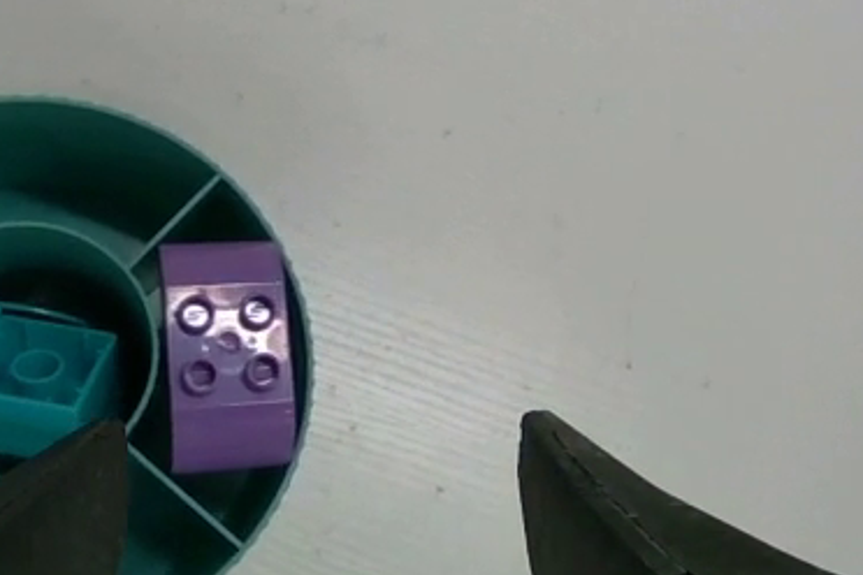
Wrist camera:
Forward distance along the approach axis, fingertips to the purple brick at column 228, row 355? The purple brick at column 228, row 355: 2.4 inches.
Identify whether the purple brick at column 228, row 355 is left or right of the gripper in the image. Left, that's it.
